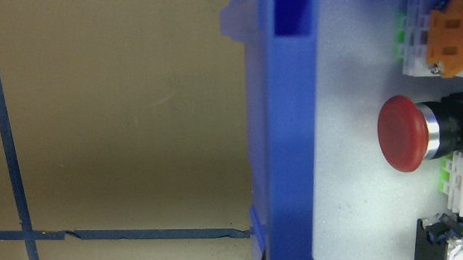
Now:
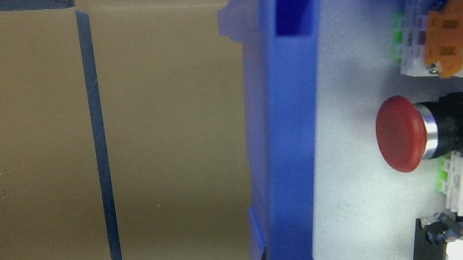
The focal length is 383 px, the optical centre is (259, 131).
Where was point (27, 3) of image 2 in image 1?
out of view
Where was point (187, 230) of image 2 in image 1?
[91, 188]
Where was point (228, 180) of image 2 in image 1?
[127, 139]
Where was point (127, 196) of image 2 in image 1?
[30, 156]
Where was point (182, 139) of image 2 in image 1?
[79, 98]
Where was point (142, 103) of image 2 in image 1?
[37, 62]
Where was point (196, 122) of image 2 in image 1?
[92, 82]
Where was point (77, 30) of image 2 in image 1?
out of view
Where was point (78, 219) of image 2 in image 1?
out of view
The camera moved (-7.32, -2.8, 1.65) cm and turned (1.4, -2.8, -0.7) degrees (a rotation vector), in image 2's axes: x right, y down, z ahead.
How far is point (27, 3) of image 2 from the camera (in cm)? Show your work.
In image 1: out of view, so can't triangulate
Depth ≈ 29.8 cm
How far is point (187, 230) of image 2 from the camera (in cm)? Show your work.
In image 1: (91, 188)
Lens distortion: small
With the camera's turn undone = (91, 188) rotated by (-1.4, 2.8, 0.7) degrees = (112, 194)
Disparity in x = 112 - 187 = -75 px
Pixels from centre = 112 - 259 = -147 px
Depth = (focal length · move right - pixels from centre · move ahead) / disparity = (383 · (-7.32) - (-147) · 1.65) / (-75) = (-2803.56 - (-242.55)) / (-75) = -2561.01 / (-75) = 34.1 cm
